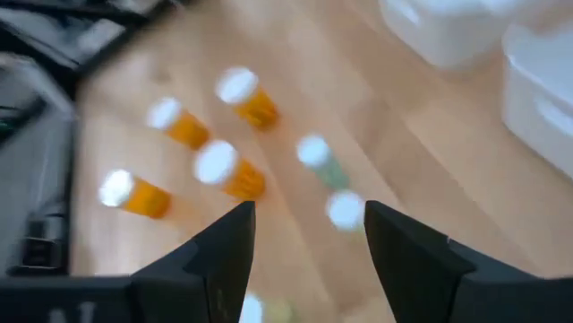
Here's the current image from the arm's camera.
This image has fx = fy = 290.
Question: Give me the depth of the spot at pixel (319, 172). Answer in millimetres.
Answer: I'd estimate 259 mm.

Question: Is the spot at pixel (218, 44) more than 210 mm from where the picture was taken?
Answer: yes

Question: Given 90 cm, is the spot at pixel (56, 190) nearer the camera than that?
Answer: yes

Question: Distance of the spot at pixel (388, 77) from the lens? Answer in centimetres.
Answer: I'd say 31.9 cm.

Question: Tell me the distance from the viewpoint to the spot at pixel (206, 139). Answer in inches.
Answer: Close to 16.1 in.

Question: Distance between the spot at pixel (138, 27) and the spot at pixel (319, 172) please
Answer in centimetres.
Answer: roughly 65.0 cm

